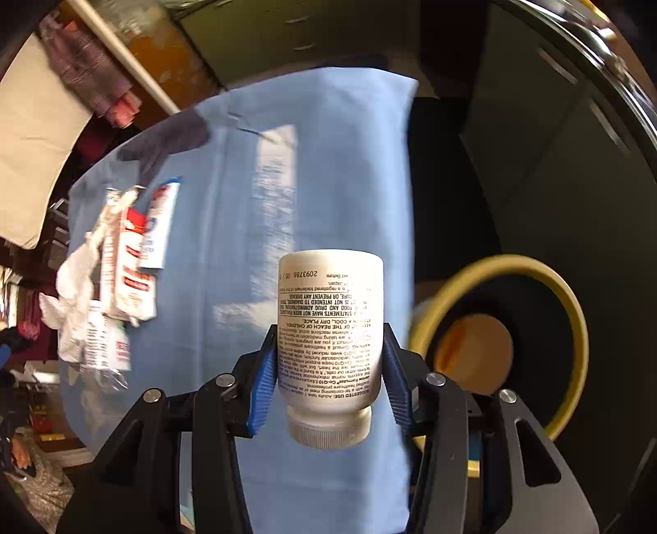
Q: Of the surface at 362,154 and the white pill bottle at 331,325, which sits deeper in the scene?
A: surface at 362,154
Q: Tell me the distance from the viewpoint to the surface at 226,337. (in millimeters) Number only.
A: 197
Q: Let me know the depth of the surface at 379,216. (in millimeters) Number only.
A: 193
